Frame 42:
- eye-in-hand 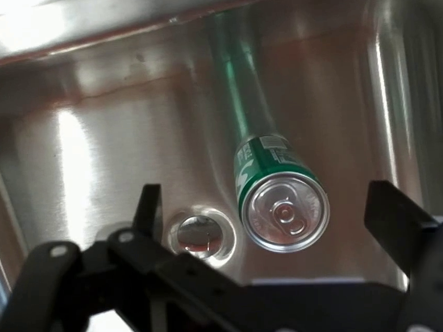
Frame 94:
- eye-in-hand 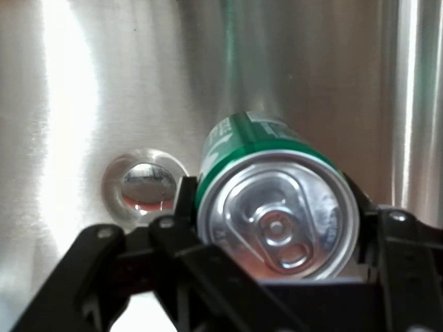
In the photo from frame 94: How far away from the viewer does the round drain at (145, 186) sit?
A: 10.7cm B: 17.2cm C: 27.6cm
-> C
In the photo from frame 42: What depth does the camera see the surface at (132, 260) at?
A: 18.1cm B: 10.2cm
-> B
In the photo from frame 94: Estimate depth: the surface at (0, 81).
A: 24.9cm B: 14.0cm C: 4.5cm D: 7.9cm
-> A
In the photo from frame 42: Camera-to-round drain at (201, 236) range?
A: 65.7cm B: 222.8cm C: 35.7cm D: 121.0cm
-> C
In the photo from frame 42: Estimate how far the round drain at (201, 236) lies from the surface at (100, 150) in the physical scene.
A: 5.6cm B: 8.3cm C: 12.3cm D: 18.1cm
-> C
